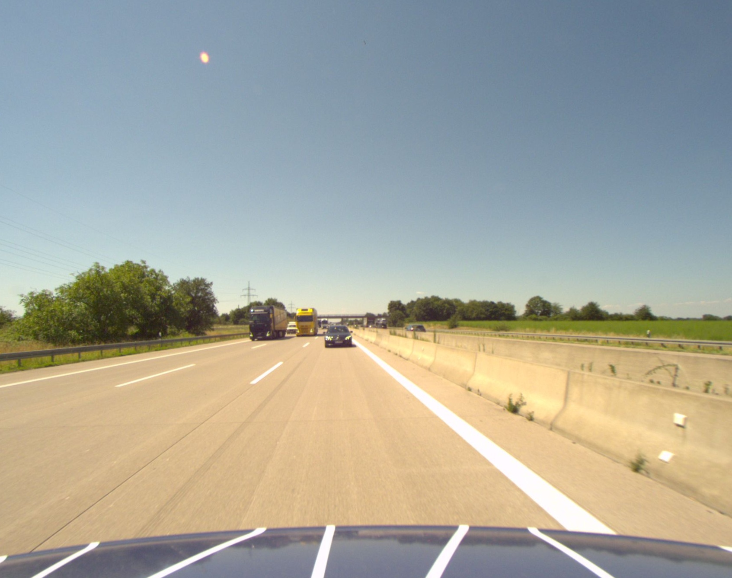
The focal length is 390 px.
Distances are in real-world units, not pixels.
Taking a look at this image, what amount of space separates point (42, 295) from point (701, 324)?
71.8m

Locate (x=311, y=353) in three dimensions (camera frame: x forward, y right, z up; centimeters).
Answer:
(2164, -321, -365)

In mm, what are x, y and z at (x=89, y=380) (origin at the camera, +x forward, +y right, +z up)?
(12225, -9381, -3054)

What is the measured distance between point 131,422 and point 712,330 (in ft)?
181

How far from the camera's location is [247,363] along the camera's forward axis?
55.4ft

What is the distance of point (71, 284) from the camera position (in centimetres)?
3442

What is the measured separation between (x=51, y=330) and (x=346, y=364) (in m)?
29.4

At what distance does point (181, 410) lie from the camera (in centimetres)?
747

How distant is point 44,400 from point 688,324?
64.2 m

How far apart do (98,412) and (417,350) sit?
1055 cm

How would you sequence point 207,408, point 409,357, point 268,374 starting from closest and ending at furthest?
point 207,408 < point 268,374 < point 409,357

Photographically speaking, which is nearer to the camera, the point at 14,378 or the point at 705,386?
the point at 705,386

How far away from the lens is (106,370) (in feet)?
49.5

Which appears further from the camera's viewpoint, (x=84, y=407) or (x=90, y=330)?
(x=90, y=330)

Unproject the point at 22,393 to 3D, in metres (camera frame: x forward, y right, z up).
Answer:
(9.82, -9.55, -2.85)

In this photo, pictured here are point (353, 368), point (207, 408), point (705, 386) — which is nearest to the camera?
point (705, 386)

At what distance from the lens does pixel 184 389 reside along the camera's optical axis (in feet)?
33.0

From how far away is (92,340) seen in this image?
31.6 m

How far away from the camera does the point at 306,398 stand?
8570mm

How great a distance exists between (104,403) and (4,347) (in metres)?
24.2

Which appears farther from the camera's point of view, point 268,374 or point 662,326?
point 662,326

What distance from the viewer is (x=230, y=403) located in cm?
811

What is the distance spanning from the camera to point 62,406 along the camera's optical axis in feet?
26.2
